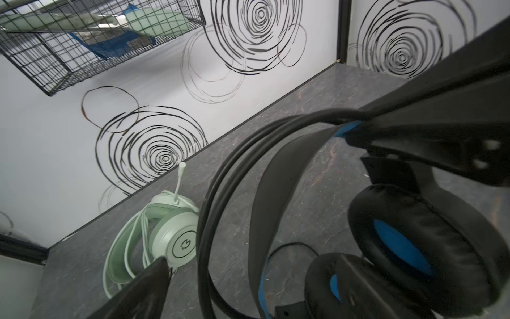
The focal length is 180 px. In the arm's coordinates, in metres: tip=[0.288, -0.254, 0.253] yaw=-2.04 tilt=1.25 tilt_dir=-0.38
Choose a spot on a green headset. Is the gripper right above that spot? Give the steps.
Green headset: pixel (170, 242)
Spot straight below the gripper: (294, 317)
Error right in the picture ≈ -0.192 m
Error up in the picture ≈ 0.097 m
Picture right, in the arm's axes = (cos(yaw), sin(yaw)) = (cos(-2.04), sin(-2.04)) = (-0.452, -0.892)
Picture up, in the arm's axes = (-sin(yaw), cos(yaw)) = (0.892, -0.452)
Move = error right × picture right + error up × picture up = -0.192 × (-0.452, -0.892) + 0.097 × (0.892, -0.452) = (0.173, 0.127) m
New position = tip + move = (0.288, -0.254) + (0.173, 0.127) = (0.461, -0.127) m
Length of the move = √(0.173² + 0.127²) = 0.215 m
Lined up (within 0.02 m)? 0.215 ≥ 0.02, so no
